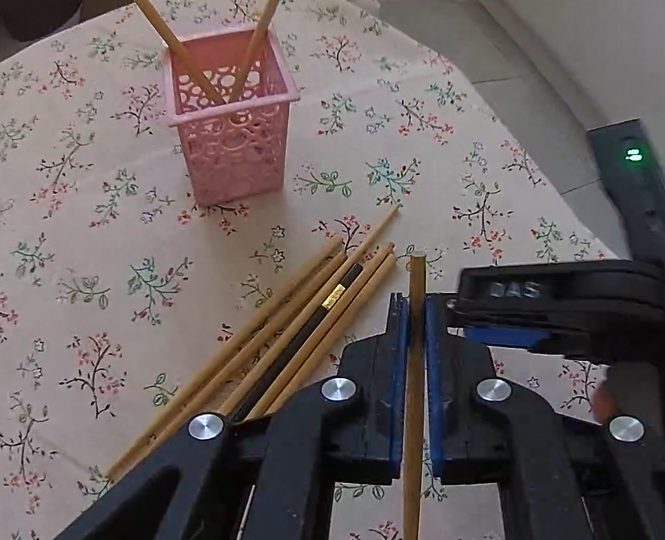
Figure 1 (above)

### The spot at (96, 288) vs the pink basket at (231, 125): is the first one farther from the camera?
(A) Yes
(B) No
A

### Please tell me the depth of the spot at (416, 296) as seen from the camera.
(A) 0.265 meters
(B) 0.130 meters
B

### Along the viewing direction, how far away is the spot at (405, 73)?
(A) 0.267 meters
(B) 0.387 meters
B

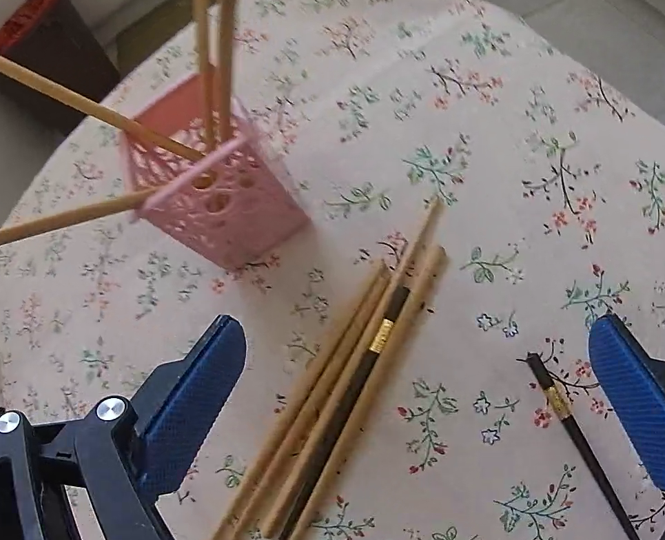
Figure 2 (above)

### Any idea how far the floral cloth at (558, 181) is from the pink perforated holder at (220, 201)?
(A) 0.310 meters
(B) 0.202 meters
B

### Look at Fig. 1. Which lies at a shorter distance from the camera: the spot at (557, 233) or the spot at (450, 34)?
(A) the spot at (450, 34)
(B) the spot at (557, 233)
B

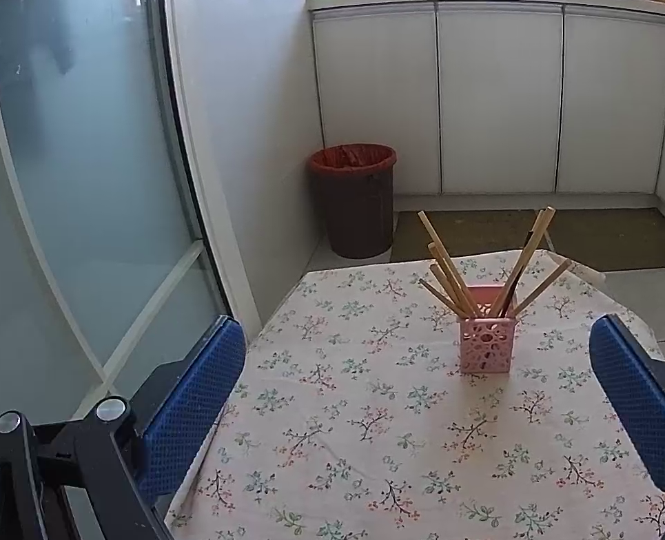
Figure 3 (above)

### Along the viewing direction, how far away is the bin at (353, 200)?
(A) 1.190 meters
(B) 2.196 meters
A

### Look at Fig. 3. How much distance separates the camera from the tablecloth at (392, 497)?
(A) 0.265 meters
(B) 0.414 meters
B

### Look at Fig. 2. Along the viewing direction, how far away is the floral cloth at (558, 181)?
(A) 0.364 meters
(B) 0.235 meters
B

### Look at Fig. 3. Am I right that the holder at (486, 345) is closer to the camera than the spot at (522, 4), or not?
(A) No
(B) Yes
B

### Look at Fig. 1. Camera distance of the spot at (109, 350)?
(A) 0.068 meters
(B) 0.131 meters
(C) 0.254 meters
C

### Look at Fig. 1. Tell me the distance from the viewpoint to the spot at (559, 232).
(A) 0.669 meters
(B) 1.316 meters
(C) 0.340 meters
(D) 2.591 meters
C

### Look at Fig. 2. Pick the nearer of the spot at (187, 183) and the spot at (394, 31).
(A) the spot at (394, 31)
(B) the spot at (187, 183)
B

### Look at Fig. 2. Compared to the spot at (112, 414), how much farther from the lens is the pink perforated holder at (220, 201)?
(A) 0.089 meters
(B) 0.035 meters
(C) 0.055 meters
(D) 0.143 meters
D

